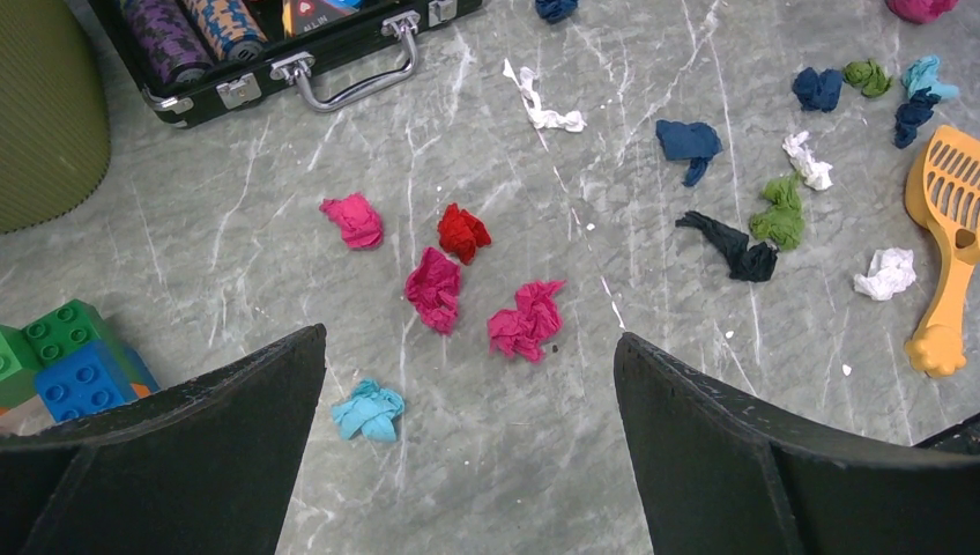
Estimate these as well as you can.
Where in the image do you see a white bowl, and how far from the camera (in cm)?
No white bowl in this image.
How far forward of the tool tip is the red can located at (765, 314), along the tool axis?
Not in view.
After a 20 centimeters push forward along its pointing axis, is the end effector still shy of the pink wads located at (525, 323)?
No.
